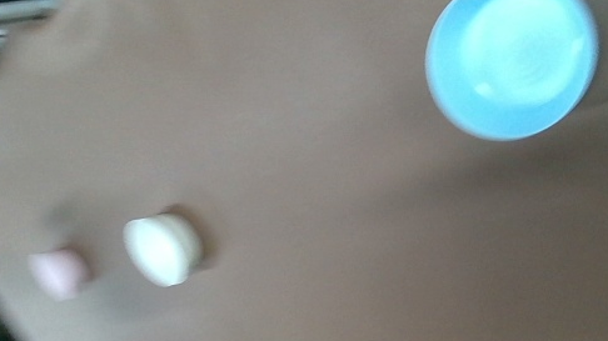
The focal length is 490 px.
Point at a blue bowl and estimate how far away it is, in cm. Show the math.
Pixel: (513, 44)
Endpoints: (427, 55), (597, 55)
Apparent size = 597 - 427 = 170 px
Real size ≈ 12.5 cm
Depth = focal length * real size / apparent size = 490 * 12.5 / 170 = 36.0 cm
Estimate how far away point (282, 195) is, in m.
0.614
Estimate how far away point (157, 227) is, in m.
0.716
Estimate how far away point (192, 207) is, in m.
0.732
